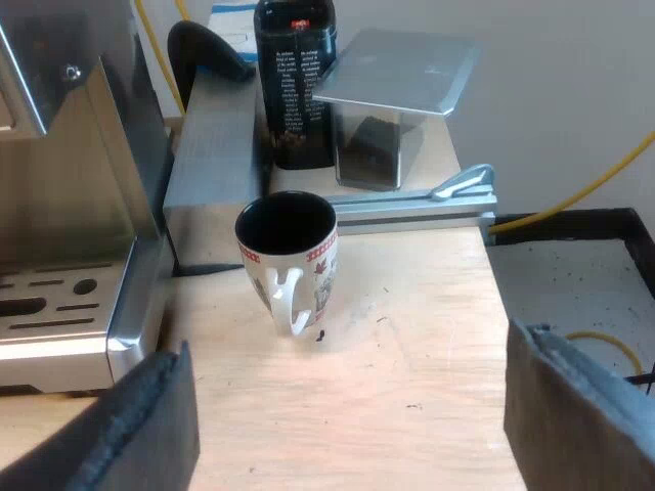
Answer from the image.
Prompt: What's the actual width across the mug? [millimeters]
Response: 75

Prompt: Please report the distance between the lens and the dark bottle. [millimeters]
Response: 641

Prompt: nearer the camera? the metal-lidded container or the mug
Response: mug

